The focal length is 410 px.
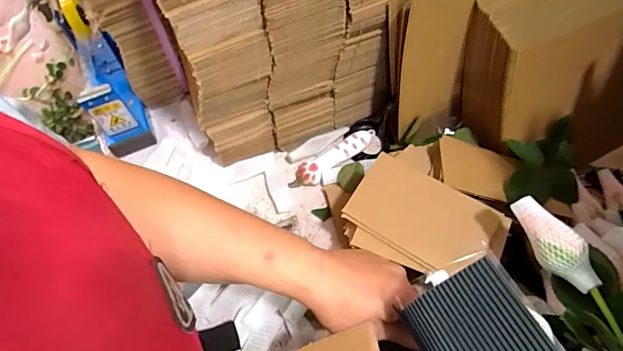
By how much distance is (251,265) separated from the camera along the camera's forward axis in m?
0.31

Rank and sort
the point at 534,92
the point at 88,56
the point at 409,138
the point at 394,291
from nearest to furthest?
the point at 394,291
the point at 534,92
the point at 409,138
the point at 88,56

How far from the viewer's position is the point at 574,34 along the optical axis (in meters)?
0.41

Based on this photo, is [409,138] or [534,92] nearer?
[534,92]

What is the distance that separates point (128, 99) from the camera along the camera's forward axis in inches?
22.83

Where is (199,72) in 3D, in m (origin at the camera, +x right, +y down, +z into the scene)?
(-0.109, -0.100, 0.395)

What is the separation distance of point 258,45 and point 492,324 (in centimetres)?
31.1

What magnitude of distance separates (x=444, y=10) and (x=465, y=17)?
3.5cm

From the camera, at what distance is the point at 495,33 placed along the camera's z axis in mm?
415

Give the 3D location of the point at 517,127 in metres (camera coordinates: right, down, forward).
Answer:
(0.234, -0.055, 0.464)

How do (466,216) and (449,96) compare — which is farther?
(449,96)

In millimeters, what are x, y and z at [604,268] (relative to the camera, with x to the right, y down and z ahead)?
(244, 77, 339)

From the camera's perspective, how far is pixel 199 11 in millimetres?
349

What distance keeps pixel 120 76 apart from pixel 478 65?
502mm

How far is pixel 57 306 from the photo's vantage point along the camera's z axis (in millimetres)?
141

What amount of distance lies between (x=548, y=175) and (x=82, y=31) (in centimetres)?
61.6

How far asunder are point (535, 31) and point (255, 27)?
10.88 inches

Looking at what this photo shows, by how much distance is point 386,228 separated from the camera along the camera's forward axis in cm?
41.6

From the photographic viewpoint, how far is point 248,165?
0.55 meters

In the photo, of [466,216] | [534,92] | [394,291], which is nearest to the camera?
[394,291]

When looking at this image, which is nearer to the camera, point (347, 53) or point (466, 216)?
point (466, 216)

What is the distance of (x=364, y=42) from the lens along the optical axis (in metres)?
0.46

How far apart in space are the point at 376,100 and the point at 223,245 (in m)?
0.33
